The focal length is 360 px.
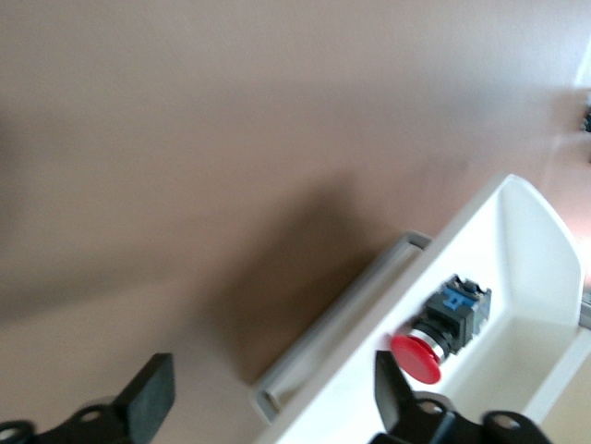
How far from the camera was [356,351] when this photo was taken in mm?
257

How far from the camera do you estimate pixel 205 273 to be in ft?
1.053

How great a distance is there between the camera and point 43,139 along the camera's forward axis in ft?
0.714

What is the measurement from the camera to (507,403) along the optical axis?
0.363 metres

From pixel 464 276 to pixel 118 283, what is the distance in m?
0.300

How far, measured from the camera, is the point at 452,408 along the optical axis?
0.110m

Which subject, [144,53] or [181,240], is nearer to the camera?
[144,53]

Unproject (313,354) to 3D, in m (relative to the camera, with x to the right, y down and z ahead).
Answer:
(0.017, 0.149, 0.414)

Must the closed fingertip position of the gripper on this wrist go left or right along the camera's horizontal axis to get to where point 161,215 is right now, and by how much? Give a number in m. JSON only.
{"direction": "left", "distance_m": 0.096}

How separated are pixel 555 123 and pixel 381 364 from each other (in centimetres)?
68.7

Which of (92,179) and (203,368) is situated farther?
(203,368)

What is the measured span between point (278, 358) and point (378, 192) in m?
0.227

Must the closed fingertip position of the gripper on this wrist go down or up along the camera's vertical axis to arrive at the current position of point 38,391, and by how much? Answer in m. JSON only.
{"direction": "down", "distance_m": 0.064}

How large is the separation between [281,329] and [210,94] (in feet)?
0.858

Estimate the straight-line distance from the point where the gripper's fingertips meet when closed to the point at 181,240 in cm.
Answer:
16.5

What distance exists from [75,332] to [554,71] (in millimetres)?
714

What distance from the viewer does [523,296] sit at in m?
0.386

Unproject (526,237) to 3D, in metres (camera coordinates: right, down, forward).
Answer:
(0.218, 0.011, 0.338)

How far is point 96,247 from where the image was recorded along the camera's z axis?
0.259m

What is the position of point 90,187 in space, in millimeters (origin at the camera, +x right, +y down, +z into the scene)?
(-141, -26, 242)

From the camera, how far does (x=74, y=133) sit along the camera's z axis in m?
0.226

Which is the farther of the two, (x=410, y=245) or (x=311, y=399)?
(x=410, y=245)

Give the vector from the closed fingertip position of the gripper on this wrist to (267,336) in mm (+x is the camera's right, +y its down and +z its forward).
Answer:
(-24, 60, 234)

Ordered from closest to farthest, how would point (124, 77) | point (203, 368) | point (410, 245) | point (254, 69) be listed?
point (124, 77) < point (254, 69) < point (203, 368) < point (410, 245)

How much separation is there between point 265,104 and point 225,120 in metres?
0.038

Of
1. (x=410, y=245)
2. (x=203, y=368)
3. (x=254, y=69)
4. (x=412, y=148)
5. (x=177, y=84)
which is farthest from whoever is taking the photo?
(x=410, y=245)

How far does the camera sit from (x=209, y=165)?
286 mm
